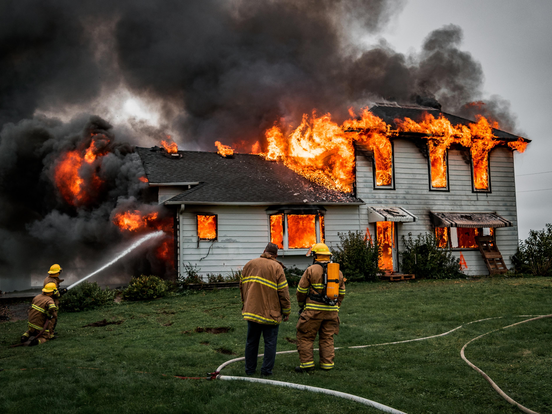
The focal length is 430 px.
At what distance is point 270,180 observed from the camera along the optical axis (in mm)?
17940

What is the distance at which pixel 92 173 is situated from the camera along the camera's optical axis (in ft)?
55.5

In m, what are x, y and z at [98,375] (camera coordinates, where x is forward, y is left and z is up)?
(5.67, 2.34, -2.22)

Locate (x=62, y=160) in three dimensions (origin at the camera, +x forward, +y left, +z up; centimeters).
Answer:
(1755, 871, 189)

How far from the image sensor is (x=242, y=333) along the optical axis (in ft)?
28.2

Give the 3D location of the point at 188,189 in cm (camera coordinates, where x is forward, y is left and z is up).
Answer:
(1637, 335, 66)

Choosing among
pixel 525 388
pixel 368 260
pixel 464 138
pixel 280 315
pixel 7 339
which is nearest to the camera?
pixel 525 388

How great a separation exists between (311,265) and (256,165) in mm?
13342

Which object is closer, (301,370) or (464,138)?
(301,370)

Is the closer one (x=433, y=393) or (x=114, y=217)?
(x=433, y=393)

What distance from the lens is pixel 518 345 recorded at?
6701 mm

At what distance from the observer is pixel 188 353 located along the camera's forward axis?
7058 mm

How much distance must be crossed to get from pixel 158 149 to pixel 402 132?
34.4 ft

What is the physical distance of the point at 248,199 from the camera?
16001 millimetres

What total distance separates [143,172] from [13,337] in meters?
8.70

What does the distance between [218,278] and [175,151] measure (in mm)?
6583

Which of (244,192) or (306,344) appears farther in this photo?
(244,192)

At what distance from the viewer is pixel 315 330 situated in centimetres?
610

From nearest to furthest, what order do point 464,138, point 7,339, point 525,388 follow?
point 525,388
point 7,339
point 464,138

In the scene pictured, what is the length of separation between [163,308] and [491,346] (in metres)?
8.43

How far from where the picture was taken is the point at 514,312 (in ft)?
29.4

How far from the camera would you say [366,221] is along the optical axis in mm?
17581

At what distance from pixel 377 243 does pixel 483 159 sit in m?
7.07
